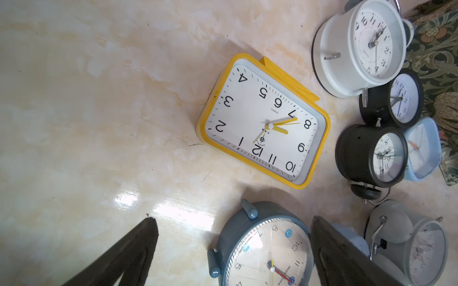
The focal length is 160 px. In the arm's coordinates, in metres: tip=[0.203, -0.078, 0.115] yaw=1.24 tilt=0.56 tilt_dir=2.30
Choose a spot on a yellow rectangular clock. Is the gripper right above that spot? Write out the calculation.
Yellow rectangular clock: pixel (261, 120)
Spot straight below the gripper: (206, 182)
Gap right in the picture ≈ 0.074 m
Gap up in the picture ≈ 0.071 m
Picture right, in the arm's axes = (cos(yaw), sin(yaw)) = (cos(1.24), sin(1.24)) = (0.325, 0.946)
Picture up, in the arm's axes = (-sin(yaw), cos(yaw)) = (-0.946, 0.325)
Move = gap right × picture right + gap up × picture up = 0.074 × (0.325, 0.946) + 0.071 × (-0.946, 0.325) = (-0.043, 0.093) m
Target = tip + move = (0.203, -0.078) + (-0.043, 0.093) = (0.160, 0.015) m
Length of the move = √((-0.043)² + 0.093²) = 0.102 m
Lined up (within 0.02 m)? 0.102 ≥ 0.02, so no
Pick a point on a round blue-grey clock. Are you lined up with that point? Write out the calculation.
Round blue-grey clock: pixel (261, 253)
Spot straight below the gripper: (206, 182)
Gap right in the picture ≈ 0.060 m
Gap up in the picture ≈ -0.076 m
Picture right, in the arm's axes = (cos(yaw), sin(yaw)) = (cos(1.24), sin(1.24)) = (0.325, 0.946)
Picture up, in the arm's axes = (-sin(yaw), cos(yaw)) = (-0.946, 0.325)
Move = gap right × picture right + gap up × picture up = 0.060 × (0.325, 0.946) + (-0.076) × (-0.946, 0.325) = (0.091, 0.032) m
Target = tip + move = (0.203, -0.078) + (0.091, 0.032) = (0.294, -0.046) m
Length of the move = √(0.091² + 0.032²) = 0.096 m
Lined up (within 0.02 m)? 0.096 ≥ 0.02, so no
